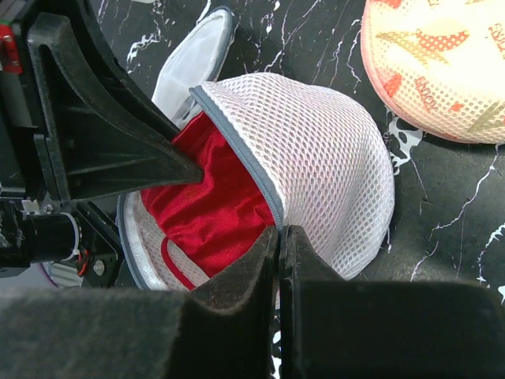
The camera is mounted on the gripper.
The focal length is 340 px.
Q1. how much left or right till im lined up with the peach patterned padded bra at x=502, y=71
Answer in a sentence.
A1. Laterally, the peach patterned padded bra at x=502, y=71 lies away from the gripper tips by 119 millimetres right.

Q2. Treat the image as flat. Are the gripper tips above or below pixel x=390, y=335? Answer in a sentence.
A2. In the image, the gripper tips are above pixel x=390, y=335.

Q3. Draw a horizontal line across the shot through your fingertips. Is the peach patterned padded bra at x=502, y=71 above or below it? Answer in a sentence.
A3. The peach patterned padded bra at x=502, y=71 appears above the fingertips in the shot.

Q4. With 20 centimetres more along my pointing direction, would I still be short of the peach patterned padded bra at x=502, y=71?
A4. no

